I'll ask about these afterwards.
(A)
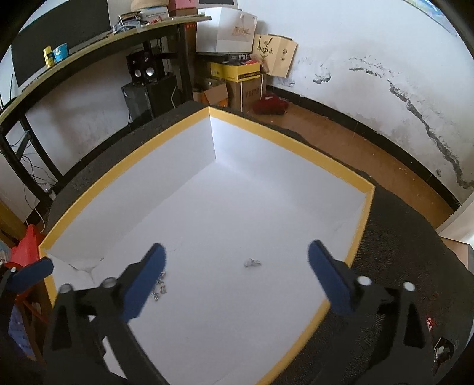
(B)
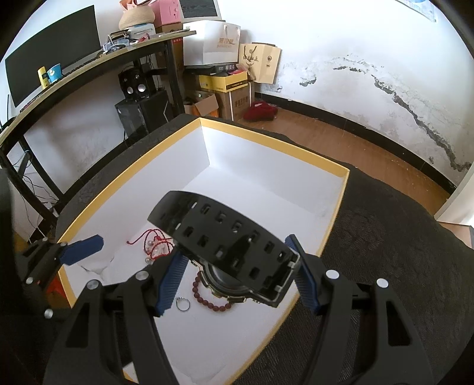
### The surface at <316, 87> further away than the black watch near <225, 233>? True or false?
True

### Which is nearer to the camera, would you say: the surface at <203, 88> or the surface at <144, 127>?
The surface at <144, 127>

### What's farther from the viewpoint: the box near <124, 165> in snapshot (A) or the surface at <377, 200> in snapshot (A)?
The surface at <377, 200> in snapshot (A)

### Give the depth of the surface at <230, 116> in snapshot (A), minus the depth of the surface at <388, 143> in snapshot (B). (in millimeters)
-811 mm

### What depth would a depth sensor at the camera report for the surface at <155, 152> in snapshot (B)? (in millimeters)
238 mm

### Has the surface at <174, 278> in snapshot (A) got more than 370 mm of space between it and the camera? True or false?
False

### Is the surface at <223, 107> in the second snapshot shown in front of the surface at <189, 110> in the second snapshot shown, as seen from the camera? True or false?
False

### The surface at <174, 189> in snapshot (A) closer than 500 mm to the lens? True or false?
True

